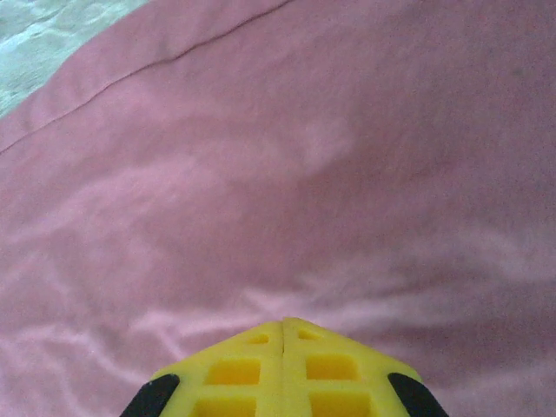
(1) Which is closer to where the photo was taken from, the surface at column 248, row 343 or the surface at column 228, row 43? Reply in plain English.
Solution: I'd say the surface at column 248, row 343.
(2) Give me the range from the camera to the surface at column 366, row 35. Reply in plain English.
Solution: I'd say 0.094 metres.
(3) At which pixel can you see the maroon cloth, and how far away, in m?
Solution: column 287, row 174, 0.106 metres
